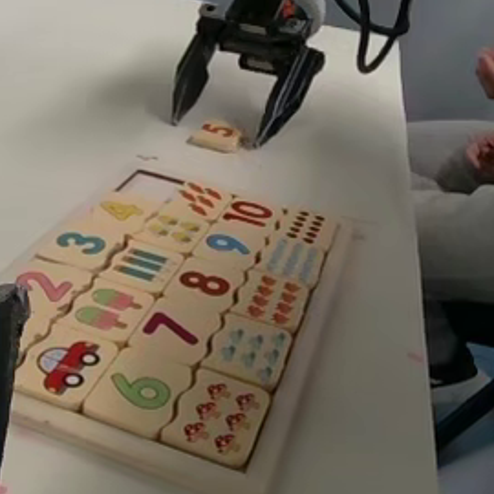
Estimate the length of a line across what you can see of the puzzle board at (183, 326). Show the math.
Actual size: about 12.7 cm
Edge pixels: (7, 270), (308, 367)
Size in pixels = sqrt((308 - 7)^2 + (367 - 270)^2) = 316 px
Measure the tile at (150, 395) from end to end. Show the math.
Actual size: about 2.6 cm
Edge pixels: (105, 379), (175, 405)
Size in pixels = sqrt((175 - 105)^2 + (405 - 379)^2) = 75 px
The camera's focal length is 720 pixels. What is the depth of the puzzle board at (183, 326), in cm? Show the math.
Depth = focal length * actual size / size in pixels = 720 * 12.7 / 316 = 28.9 cm
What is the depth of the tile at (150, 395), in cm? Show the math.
Depth = focal length * actual size / size in pixels = 720 * 2.6 / 75 = 25.0 cm
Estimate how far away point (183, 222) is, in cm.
35.3
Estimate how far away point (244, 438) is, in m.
0.234
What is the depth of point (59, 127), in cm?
44.1
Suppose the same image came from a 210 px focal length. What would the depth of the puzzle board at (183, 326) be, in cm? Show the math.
Depth = focal length * actual size / size in pixels = 210 * 12.7 / 316 = 8.4 cm
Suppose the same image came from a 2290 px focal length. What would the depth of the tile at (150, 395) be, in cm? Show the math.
Depth = focal length * actual size / size in pixels = 2290 * 2.6 / 75 = 79.4 cm
